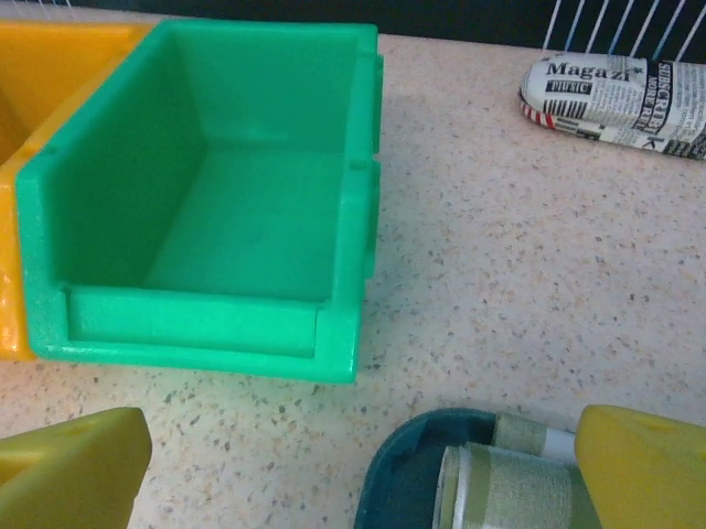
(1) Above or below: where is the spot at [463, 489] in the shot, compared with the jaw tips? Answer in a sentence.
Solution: In the shot, the spot at [463, 489] is below the jaw tips.
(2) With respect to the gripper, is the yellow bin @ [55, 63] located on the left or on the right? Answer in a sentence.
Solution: For alignment with the yellow bin @ [55, 63], the direction of travel is left.
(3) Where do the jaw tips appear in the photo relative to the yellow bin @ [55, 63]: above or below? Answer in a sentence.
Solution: In the photo, the jaw tips are below the yellow bin @ [55, 63].
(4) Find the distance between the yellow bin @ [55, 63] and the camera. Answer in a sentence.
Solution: The yellow bin @ [55, 63] lies at roughly 25.7 centimetres from the camera.
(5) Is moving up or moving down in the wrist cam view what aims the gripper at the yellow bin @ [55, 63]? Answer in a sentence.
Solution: Judging by the wrist camera, the tool tip reaches alignment with the yellow bin @ [55, 63] by moving up.
